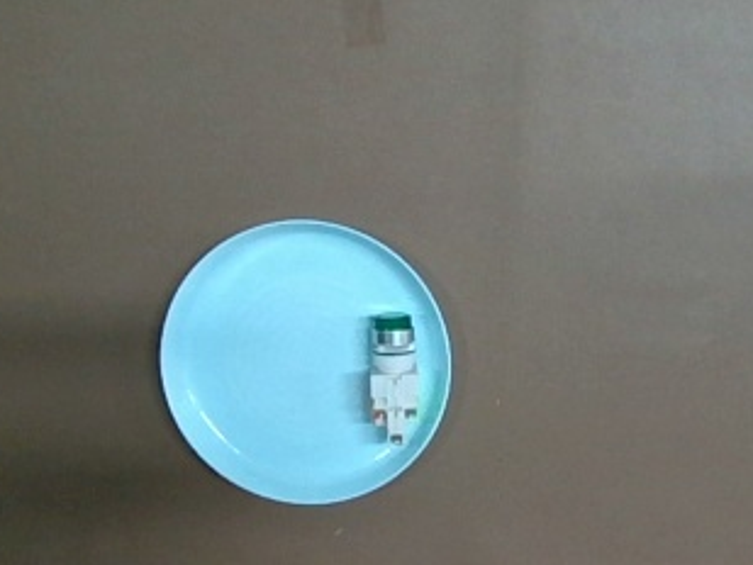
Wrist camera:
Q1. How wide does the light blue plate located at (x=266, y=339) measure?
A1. I'd estimate 0.184m.

